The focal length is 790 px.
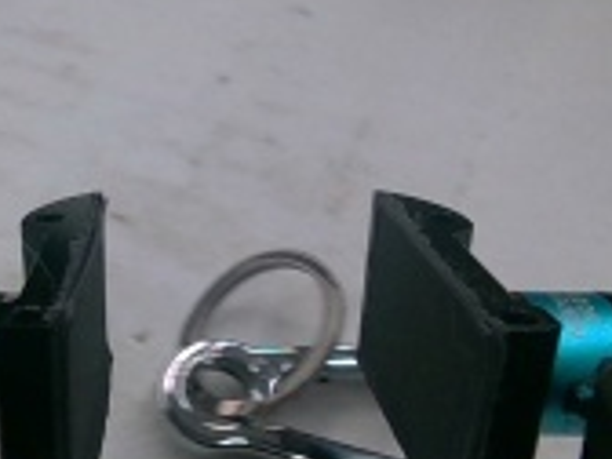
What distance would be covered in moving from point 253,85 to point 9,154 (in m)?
0.057

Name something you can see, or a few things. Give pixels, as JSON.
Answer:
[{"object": "key ring", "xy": [267, 398]}]

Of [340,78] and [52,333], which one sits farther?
[340,78]

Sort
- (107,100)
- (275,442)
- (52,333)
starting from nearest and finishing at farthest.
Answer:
(52,333) < (275,442) < (107,100)

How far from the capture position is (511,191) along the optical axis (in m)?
0.169

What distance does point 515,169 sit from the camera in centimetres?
17.3

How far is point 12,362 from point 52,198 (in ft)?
0.284

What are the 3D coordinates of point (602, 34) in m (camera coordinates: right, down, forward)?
(0.069, -0.047, 0.205)

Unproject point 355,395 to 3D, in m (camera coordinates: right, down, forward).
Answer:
(0.008, 0.028, 0.135)

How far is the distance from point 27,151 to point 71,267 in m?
0.089

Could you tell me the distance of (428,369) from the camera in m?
0.090

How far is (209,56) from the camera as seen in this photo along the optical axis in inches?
7.29

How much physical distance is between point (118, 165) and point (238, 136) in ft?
0.087

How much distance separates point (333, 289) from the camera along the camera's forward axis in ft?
0.480

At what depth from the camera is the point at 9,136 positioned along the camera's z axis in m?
0.162

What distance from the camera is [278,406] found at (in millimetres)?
130

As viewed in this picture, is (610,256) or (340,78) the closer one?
(610,256)

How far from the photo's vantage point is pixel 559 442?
4.71 inches
